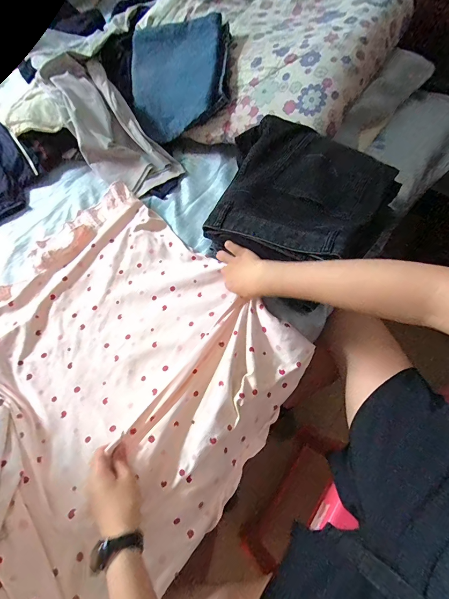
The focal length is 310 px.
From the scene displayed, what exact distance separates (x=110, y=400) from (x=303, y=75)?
66.2 centimetres

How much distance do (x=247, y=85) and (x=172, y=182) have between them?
0.792 feet

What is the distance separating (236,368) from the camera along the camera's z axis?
0.494 meters

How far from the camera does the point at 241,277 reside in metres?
0.477

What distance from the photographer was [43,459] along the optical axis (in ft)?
1.452

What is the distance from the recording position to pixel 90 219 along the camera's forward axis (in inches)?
25.48

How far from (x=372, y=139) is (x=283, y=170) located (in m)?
0.273

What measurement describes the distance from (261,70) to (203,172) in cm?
22.3

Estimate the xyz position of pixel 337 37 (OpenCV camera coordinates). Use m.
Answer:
(0.208, -0.482, 0.571)

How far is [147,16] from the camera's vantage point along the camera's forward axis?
73.3 centimetres

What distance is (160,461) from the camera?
1.434ft

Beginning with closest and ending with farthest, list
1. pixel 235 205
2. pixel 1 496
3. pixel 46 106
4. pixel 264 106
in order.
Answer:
pixel 1 496 < pixel 235 205 < pixel 264 106 < pixel 46 106

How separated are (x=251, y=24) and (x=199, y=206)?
1.297ft

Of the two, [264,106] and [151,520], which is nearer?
[151,520]

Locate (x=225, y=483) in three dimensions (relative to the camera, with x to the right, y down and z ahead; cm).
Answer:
(0.2, 27.5, 46.2)

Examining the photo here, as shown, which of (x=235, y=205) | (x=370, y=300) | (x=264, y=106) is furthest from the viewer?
(x=264, y=106)

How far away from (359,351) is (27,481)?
1.771ft

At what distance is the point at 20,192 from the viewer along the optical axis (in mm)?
692

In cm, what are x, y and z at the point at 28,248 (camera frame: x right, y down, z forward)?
(-40.6, -10.6, 64.1)

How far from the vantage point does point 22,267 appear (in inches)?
24.28

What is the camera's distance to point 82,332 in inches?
21.39

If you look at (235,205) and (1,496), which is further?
(235,205)
